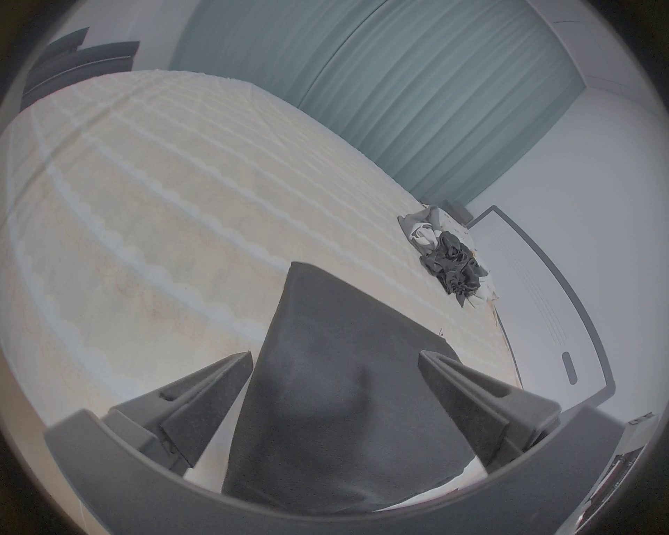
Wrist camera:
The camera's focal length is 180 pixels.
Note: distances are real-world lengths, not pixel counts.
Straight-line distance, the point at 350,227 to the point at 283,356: 25 centimeters.
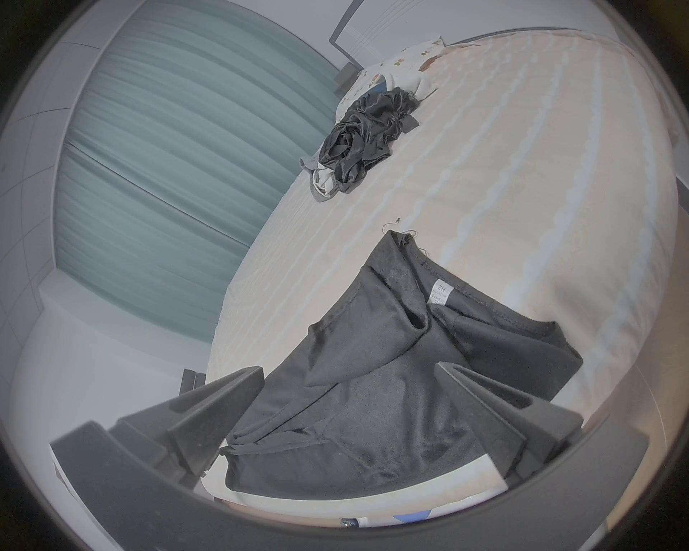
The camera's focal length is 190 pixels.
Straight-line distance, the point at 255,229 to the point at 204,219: 48 centimeters.
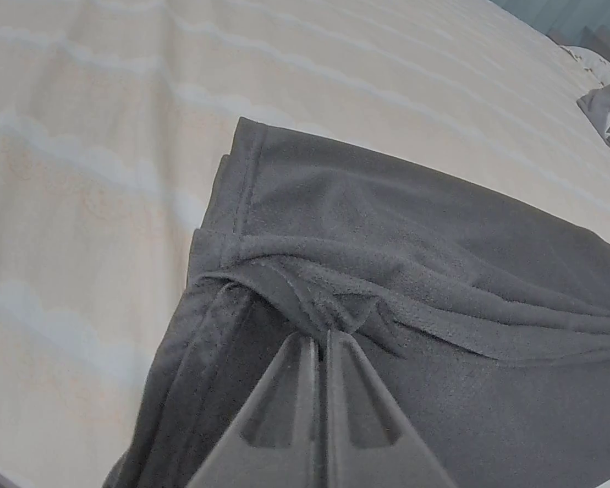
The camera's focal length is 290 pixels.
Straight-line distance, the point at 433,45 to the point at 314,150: 30 centimeters.
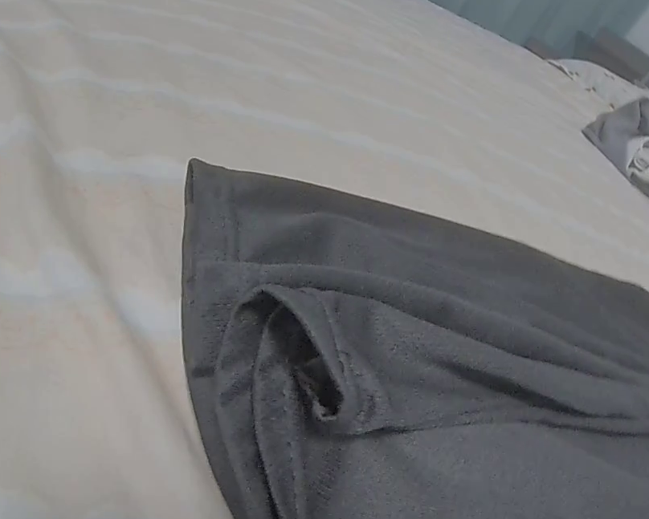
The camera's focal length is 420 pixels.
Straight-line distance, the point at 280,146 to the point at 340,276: 11 centimeters.
